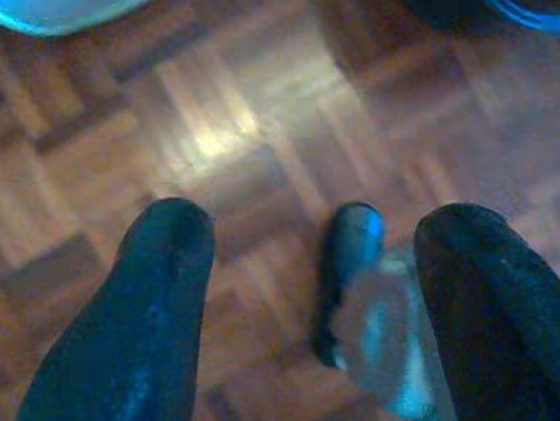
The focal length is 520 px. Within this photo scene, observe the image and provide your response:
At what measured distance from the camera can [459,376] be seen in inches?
3.47

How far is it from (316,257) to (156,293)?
56.3cm

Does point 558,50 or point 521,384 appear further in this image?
point 558,50

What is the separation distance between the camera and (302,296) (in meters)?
0.629

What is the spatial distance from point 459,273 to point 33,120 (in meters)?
0.625

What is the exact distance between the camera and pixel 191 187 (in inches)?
24.31

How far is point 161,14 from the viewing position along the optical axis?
0.599 meters

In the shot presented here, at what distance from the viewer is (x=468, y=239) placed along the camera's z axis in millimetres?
86

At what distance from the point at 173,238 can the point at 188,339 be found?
0.053 feet

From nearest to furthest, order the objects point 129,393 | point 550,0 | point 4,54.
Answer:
point 129,393 < point 550,0 < point 4,54

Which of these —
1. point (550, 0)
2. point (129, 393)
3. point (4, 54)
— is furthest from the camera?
point (4, 54)

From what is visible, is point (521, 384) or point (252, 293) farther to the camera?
point (252, 293)

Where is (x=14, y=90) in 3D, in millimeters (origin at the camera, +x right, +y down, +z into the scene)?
(-313, -142, 606)

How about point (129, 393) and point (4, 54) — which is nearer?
point (129, 393)

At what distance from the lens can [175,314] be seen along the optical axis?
0.230ft

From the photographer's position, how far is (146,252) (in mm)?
79

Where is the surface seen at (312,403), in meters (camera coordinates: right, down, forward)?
(0.040, 0.236, 0.636)

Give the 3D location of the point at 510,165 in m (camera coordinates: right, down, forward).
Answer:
(0.276, -0.053, 0.617)

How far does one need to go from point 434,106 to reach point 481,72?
0.229 ft

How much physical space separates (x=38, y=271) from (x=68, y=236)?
0.057 metres

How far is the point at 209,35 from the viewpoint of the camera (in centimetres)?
60.3

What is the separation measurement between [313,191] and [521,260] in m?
0.545

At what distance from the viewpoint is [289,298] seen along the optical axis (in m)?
0.628
